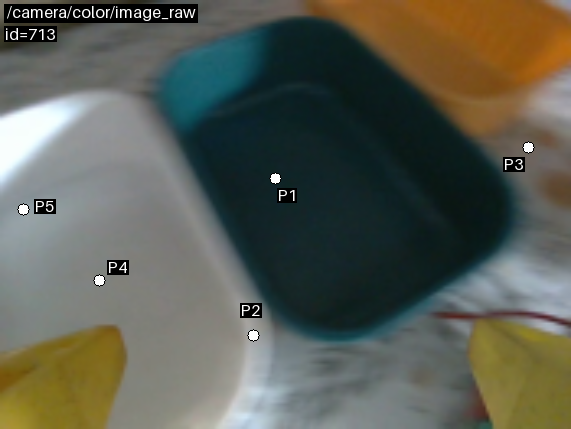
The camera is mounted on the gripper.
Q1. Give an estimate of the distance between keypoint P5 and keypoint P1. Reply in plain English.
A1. Just about 7.7 inches.

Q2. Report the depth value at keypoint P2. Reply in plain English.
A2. The camera is 8.7 inches from keypoint P2.

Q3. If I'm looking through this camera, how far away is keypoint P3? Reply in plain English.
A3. Its depth is about 11.6 inches.

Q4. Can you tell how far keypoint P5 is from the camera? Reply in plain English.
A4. 10.5 inches from the camera.

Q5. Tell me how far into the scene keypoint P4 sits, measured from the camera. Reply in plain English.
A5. Estimated at 9.3 inches.

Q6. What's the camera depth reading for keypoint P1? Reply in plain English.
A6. I'd estimate 10.9 inches.

